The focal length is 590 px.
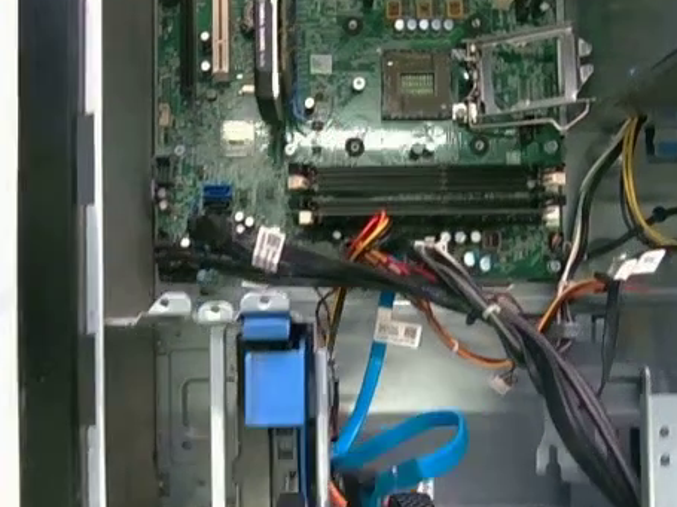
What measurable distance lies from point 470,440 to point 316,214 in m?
0.170

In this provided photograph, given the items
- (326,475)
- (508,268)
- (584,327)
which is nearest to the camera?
(326,475)

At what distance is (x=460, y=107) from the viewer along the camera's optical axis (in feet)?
1.197

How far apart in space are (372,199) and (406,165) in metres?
0.030

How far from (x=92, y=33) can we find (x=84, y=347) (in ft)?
0.358

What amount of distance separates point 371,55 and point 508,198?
0.392 ft

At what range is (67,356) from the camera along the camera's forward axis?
7.48 inches

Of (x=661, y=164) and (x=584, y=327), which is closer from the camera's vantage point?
(x=584, y=327)

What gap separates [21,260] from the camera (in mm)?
192

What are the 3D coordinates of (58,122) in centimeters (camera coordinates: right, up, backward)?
(-9.4, 4.4, -19.7)

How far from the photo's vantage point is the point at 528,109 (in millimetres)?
352

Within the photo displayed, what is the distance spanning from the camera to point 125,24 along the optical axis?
0.993 ft

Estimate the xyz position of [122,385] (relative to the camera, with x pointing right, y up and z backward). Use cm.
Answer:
(-10.9, -6.7, -28.9)

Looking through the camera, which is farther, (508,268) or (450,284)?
(508,268)

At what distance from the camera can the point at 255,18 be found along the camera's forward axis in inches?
11.67

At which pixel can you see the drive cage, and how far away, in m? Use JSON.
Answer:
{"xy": [189, 405], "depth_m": 0.357}

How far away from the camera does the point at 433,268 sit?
0.303 metres

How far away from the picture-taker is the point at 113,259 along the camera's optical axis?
263mm
